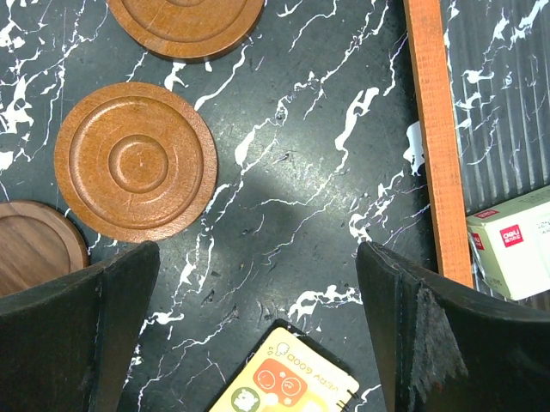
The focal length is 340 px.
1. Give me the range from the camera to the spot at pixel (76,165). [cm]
22.8 centimetres
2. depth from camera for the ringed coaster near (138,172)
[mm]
234 millimetres
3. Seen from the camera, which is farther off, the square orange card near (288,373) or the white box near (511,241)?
The square orange card
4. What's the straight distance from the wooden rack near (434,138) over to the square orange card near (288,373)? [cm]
19.7 centimetres
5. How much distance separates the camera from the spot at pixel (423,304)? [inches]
3.4 inches
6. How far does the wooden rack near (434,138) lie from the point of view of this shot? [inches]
8.9 inches
